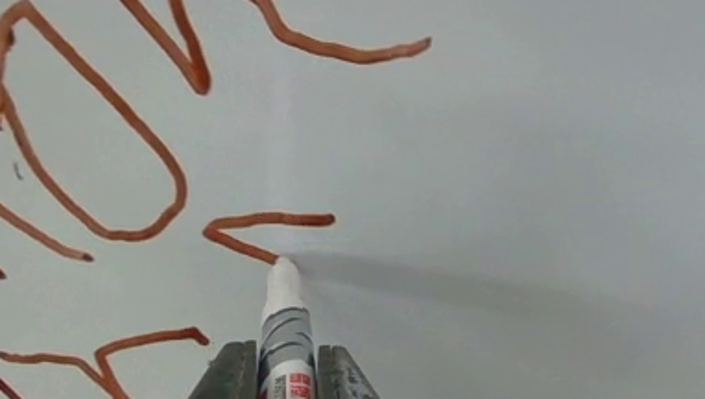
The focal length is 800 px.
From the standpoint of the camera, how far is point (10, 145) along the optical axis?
17.1 cm

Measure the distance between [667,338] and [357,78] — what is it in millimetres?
113

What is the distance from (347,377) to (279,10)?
0.078m

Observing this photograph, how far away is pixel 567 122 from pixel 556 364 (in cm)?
7.3

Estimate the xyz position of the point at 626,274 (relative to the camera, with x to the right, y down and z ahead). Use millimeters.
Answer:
(68, 19, 204)

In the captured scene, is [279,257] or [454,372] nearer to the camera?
[279,257]

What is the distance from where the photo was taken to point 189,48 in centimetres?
16.3

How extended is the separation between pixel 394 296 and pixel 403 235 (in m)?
0.018

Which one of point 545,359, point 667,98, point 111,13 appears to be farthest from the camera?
point 545,359

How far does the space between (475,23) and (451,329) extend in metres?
0.081

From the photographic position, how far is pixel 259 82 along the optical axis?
0.553ft

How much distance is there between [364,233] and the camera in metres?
0.191

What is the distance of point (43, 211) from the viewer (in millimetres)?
180

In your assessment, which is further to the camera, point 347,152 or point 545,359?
point 545,359

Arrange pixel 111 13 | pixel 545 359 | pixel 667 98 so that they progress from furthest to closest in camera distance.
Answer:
1. pixel 545 359
2. pixel 667 98
3. pixel 111 13

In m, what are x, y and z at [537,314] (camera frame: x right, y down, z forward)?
(0.047, 0.030, 0.209)

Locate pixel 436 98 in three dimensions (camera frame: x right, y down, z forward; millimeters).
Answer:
(18, -21, 174)

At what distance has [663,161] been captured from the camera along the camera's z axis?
187mm

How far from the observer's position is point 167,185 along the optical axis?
0.179 metres

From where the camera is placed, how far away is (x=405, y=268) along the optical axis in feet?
0.648

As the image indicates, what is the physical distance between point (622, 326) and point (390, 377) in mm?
62

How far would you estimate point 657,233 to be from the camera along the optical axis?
0.198 metres

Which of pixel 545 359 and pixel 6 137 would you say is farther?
pixel 545 359
